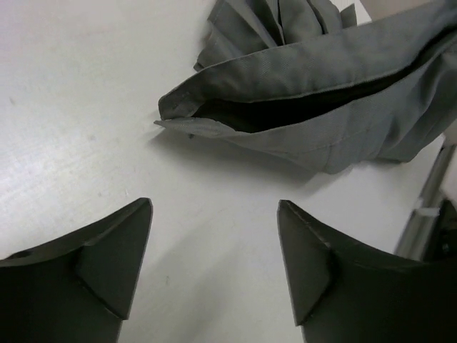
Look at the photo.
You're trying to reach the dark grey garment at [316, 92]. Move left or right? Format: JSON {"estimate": "right"}
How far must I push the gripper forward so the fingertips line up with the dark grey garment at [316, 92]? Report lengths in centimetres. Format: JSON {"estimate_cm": 11.2}
